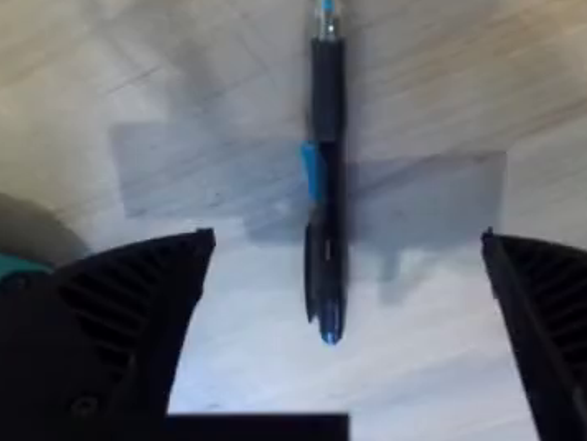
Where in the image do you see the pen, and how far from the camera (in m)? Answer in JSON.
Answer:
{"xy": [325, 151], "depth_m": 0.207}

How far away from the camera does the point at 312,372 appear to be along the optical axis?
0.275m

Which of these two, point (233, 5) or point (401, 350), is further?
point (401, 350)

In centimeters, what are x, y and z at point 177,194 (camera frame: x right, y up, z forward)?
(-4.3, 1.0, 22.7)

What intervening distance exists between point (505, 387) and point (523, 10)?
0.565 feet

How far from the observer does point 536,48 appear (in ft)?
0.622

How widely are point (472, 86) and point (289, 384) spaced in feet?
0.517

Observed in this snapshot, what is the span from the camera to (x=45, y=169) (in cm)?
22.4

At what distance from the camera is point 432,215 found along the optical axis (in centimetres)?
22.7

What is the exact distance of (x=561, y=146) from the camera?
0.682ft

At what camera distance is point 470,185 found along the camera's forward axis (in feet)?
0.717

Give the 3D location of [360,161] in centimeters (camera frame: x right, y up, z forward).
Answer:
(2.4, 2.1, 21.5)

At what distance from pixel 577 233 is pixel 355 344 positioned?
103 millimetres

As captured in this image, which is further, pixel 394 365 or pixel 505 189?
pixel 394 365

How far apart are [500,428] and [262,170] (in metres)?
0.178

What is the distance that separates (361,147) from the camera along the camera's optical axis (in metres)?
0.212

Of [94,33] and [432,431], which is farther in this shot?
[432,431]

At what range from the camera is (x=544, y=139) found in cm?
20.7
